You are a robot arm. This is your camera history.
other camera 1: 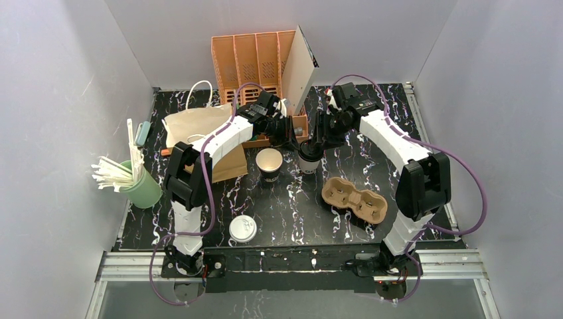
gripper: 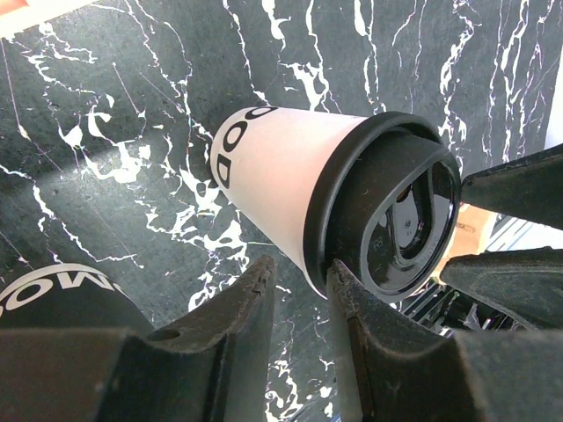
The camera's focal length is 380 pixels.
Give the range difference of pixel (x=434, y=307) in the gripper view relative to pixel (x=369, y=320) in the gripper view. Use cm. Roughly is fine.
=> 42
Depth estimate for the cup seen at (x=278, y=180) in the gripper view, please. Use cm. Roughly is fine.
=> 16
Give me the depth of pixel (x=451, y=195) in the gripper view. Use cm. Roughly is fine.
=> 17
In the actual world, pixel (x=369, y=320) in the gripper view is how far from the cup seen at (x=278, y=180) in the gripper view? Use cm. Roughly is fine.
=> 9
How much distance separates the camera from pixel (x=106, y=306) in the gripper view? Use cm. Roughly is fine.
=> 17
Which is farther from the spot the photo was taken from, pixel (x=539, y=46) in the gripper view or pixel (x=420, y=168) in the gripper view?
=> pixel (x=539, y=46) in the gripper view
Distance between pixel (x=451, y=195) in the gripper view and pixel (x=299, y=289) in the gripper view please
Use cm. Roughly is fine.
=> 19
